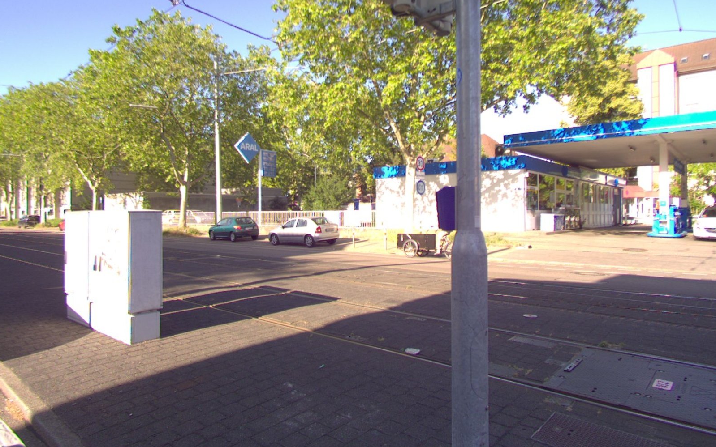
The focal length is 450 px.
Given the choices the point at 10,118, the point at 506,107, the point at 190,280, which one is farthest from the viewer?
the point at 10,118

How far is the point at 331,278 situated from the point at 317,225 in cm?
1187

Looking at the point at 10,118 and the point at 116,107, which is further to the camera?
the point at 10,118

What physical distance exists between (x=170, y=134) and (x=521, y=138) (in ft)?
89.0

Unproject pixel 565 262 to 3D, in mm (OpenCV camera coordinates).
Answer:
(6436, 1165, 14063)

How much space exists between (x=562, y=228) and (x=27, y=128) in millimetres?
43542

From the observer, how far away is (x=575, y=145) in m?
22.9

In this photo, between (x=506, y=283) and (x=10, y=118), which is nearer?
(x=506, y=283)

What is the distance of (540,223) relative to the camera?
80.7ft

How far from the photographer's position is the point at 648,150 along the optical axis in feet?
81.6

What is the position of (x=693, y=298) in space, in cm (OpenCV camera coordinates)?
(515, 112, 702)

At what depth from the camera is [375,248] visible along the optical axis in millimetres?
19711

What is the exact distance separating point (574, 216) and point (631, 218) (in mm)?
22829

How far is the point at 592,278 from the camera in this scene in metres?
9.64

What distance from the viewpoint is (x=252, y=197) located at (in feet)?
168

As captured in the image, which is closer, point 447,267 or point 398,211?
point 447,267

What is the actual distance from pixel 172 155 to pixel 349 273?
2451 centimetres

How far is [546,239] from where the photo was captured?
65.6 feet

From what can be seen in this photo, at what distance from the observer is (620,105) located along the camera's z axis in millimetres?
48555

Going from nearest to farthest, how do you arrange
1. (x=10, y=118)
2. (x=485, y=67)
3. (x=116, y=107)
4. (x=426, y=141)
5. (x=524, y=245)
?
(x=485, y=67) < (x=524, y=245) < (x=426, y=141) < (x=116, y=107) < (x=10, y=118)

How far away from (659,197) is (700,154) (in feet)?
62.6

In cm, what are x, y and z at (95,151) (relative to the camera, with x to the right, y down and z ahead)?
(-2297, -616, 3840)

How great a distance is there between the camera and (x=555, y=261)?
1423cm
